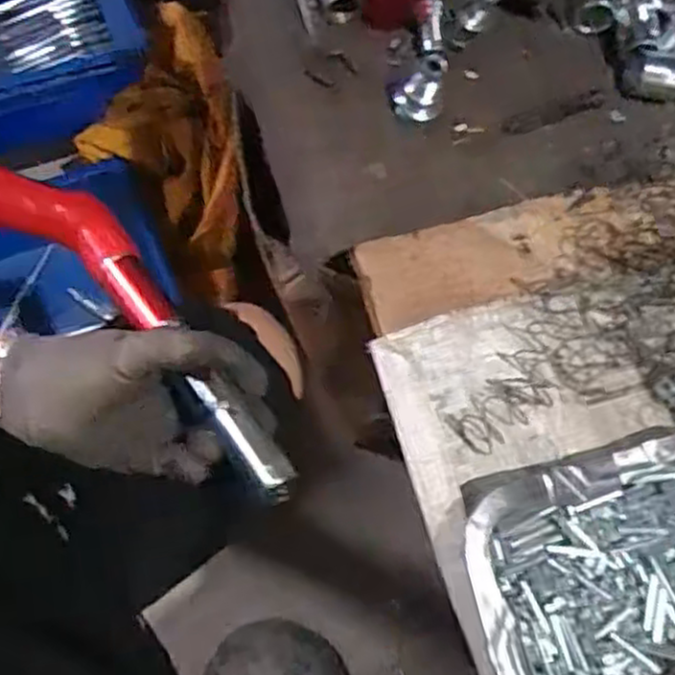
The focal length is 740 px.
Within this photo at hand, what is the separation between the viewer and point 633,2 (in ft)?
1.74

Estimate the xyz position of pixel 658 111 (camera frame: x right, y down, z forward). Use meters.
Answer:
(0.218, -0.154, 0.520)

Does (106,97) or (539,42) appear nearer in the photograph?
(539,42)

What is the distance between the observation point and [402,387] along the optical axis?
0.42 metres

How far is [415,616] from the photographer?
938 mm

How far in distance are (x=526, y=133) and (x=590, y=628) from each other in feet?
1.00

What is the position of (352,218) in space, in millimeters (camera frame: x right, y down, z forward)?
(9, -74, 462)

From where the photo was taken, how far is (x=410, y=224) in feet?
1.53

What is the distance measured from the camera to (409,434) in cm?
41.8

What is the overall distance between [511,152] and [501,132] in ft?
0.05

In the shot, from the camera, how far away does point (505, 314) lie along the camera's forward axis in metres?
0.45

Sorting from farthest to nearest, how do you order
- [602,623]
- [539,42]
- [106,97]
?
[106,97]
[539,42]
[602,623]

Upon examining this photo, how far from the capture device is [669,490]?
0.43 meters

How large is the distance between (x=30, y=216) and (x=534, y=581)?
365 millimetres

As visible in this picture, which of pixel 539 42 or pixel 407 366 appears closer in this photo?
pixel 407 366

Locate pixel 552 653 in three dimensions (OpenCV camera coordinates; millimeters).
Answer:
(109, 161, 387)

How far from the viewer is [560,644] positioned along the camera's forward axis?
0.39m

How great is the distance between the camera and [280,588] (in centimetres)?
94.1

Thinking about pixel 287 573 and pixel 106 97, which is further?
pixel 287 573

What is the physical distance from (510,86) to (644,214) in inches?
4.83

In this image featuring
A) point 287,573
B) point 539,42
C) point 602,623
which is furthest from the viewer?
point 287,573

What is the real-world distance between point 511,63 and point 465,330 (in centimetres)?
20.1

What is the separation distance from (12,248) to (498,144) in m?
0.70
